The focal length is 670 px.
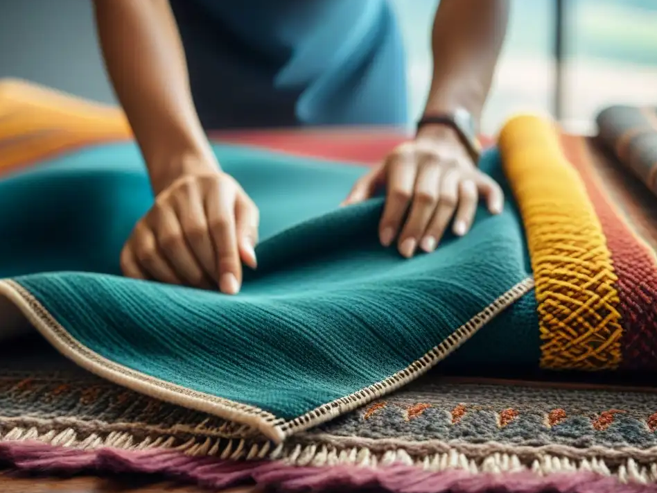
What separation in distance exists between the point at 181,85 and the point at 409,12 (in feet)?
6.62

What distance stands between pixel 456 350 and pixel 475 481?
124mm

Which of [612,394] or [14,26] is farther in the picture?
[14,26]

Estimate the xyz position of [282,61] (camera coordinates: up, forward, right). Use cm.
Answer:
(29, 104, -7)

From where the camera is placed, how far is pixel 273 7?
3.35ft

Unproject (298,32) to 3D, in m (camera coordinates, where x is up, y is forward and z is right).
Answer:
(0.33, 1.03, -0.05)

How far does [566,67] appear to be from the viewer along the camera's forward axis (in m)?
2.32

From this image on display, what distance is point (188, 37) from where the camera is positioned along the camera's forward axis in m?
1.07

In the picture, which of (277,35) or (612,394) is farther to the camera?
(277,35)

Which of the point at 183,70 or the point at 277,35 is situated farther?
the point at 277,35

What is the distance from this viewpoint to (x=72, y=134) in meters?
1.07

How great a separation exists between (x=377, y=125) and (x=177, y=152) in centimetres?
62

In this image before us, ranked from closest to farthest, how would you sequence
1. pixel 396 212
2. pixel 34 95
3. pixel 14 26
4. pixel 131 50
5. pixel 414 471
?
pixel 414 471, pixel 396 212, pixel 131 50, pixel 34 95, pixel 14 26

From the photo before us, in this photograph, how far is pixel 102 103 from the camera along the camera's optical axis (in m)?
2.11

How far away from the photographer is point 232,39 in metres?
1.05

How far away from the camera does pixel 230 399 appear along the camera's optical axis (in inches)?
13.8

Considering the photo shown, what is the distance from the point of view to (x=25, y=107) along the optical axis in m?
1.14

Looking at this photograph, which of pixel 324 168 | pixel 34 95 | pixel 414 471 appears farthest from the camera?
pixel 34 95

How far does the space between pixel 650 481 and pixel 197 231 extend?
0.34m

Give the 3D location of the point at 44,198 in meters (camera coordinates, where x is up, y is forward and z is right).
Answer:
(0.05, 0.65, -0.28)

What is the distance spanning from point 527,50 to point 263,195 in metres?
2.00

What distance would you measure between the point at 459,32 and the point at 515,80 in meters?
1.90

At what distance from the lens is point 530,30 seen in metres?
2.38
